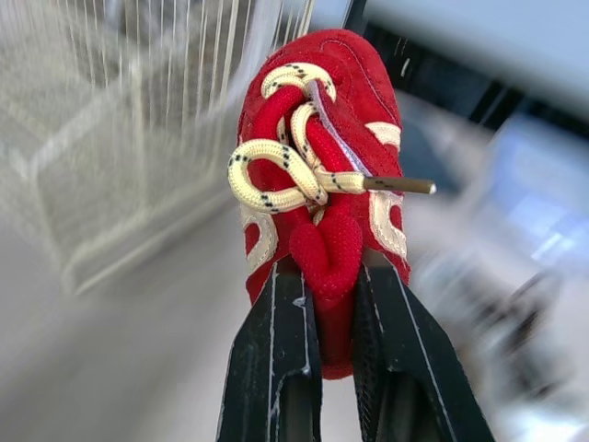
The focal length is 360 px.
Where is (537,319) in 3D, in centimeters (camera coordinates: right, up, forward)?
(20.2, -8.0, 28.9)

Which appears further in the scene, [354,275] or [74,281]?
[74,281]

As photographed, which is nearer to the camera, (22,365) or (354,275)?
(354,275)

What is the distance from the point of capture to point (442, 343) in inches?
2.45

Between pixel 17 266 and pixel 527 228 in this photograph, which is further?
pixel 527 228

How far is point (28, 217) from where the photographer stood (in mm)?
253

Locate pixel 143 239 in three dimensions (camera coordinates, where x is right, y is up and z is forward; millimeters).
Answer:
(-111, -12, 264)

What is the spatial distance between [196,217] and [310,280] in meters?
0.232

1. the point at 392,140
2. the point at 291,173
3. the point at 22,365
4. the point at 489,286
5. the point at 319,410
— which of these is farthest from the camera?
the point at 489,286

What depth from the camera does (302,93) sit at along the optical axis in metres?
0.102

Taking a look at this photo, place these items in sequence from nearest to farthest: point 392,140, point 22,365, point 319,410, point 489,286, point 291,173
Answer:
point 319,410 < point 291,173 < point 392,140 < point 22,365 < point 489,286

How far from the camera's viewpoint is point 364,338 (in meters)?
0.067

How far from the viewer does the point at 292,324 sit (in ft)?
0.207

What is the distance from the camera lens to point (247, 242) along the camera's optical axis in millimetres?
103

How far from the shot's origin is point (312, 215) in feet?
0.300

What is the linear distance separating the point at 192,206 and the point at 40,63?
9.18 inches

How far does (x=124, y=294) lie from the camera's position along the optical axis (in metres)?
0.234

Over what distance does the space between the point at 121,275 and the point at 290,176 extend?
0.197 metres

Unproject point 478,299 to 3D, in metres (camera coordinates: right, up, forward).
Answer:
(0.153, -0.063, 0.291)

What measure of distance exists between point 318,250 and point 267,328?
0.020m

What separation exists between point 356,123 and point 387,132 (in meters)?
0.028

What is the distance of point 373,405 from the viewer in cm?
6.4

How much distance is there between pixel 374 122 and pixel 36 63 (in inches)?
15.02
